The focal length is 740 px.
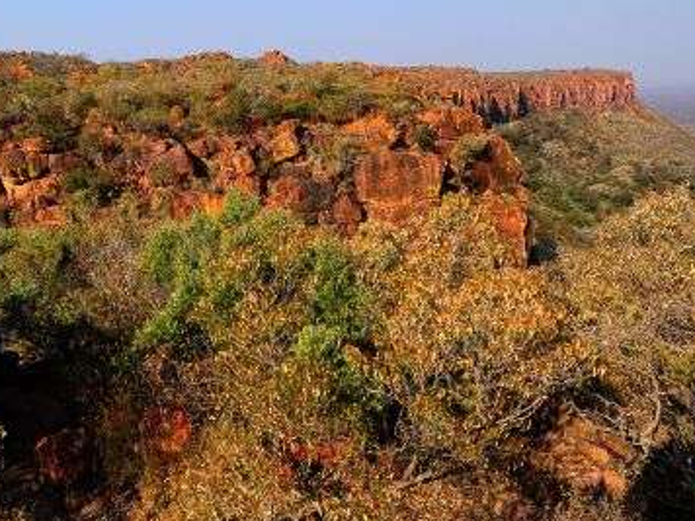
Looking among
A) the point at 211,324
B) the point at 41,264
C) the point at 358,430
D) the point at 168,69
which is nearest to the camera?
the point at 358,430

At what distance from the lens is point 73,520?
38.4 ft

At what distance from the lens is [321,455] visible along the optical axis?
1081 centimetres

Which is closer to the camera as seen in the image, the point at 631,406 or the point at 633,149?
the point at 631,406

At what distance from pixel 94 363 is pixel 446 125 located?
78.0ft

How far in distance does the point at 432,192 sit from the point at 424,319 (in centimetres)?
1797

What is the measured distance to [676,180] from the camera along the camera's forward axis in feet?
206

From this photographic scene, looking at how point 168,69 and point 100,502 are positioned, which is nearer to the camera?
point 100,502

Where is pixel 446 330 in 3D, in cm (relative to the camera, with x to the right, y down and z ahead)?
(146, 108, 1192)

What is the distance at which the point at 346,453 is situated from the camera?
1080cm

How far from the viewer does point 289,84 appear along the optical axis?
4042 cm

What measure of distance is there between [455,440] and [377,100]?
2862 cm

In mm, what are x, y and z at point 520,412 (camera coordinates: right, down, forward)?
(2639, 2392, 12406)

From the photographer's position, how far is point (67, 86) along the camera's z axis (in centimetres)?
4090

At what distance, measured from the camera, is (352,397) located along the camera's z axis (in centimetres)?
1218

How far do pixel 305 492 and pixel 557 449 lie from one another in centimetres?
705

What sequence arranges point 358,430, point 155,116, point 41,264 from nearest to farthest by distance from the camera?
point 358,430, point 41,264, point 155,116

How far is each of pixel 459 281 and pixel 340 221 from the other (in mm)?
13914

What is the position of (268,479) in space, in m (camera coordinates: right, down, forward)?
(-0.97, 2.58, 8.80)

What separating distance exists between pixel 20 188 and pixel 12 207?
3.36 ft

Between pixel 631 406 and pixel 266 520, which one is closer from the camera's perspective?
pixel 266 520

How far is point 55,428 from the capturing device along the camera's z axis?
12973mm

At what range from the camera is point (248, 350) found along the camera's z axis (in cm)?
1243
